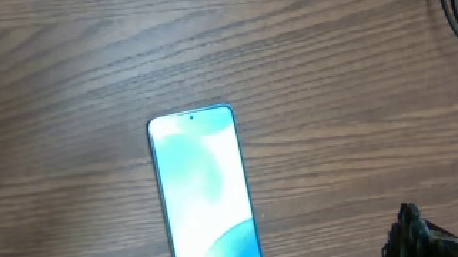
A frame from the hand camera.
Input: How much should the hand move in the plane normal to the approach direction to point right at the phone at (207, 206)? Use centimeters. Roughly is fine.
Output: In the gripper's frame, pointing the fingers straight at the phone at (207, 206) calls for a shift of 3cm to the right and 20cm down.
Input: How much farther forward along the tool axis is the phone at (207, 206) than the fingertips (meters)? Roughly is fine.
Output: The phone at (207, 206): 0.23m.
